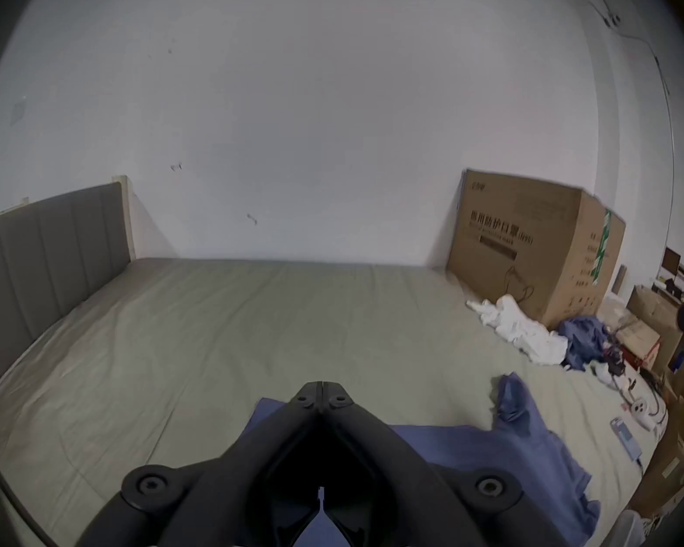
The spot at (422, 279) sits 38 inches from the camera.
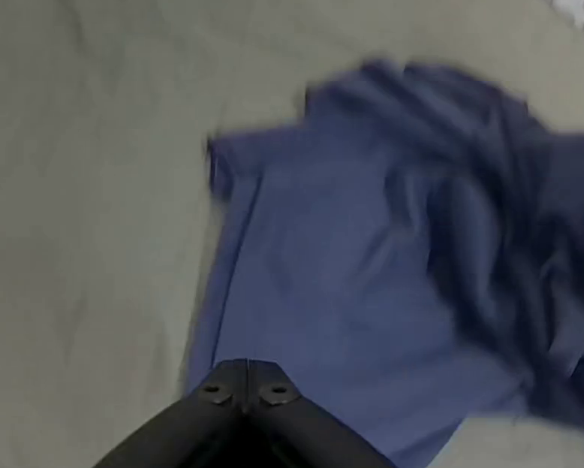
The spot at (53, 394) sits 7 inches from the camera.
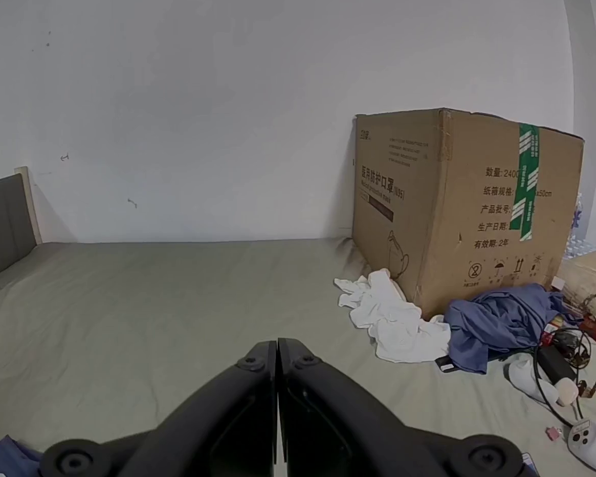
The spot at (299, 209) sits 46 inches from the camera.
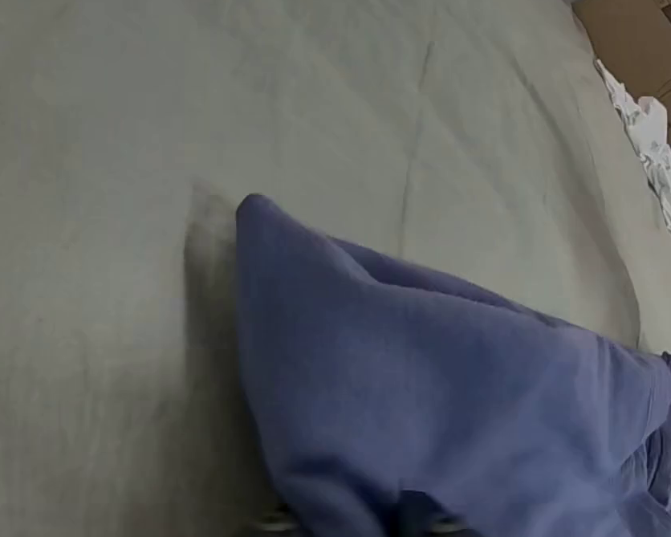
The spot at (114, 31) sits 4 inches from the camera.
